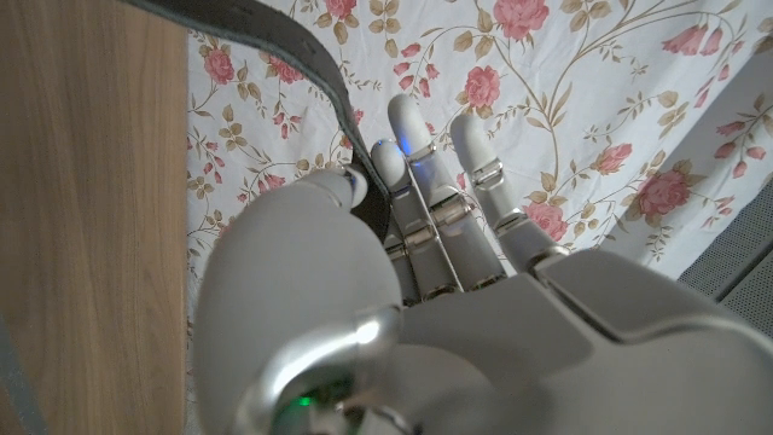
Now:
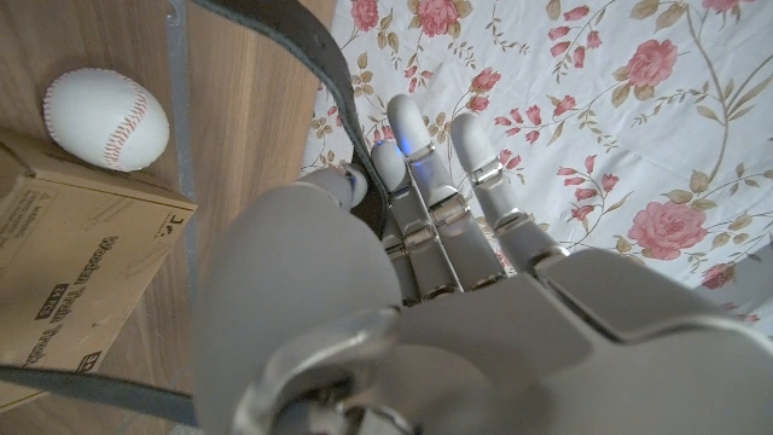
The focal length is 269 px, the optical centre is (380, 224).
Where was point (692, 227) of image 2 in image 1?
[555, 222]
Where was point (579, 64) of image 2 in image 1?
[426, 94]
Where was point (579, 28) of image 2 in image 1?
[417, 62]
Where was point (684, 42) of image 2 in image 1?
[500, 67]
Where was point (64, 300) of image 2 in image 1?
out of view
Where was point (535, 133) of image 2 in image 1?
hidden
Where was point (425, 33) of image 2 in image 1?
[283, 80]
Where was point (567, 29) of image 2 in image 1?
[407, 64]
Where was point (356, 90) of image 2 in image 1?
[229, 143]
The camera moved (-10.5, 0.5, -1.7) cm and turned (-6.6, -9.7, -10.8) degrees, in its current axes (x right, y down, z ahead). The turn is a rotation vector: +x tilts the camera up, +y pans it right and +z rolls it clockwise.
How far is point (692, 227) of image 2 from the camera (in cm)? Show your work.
Match in image 1: (555, 222)
Lens distortion: small
Corrected for the turn = (555, 222) rotated by (6.6, 9.7, 10.8) degrees = (628, 231)
Parallax in x = 628 - 692 = -64 px
Pixels from centre = 628 - 380 = 248 px
Depth = (focal length * move right - pixels from centre * move ahead) / parallax = (269 * (-10.5) - 248 * (-1.7)) / (-64) = (-2824.5 - (-421.6)) / (-64) = -2402.9 / (-64) = 37.5 cm
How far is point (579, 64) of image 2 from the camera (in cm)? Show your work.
Match in image 1: (426, 94)
Lens distortion: small, but non-square pixels can throw off triangulation
Depth by eye ~ 36.2 cm
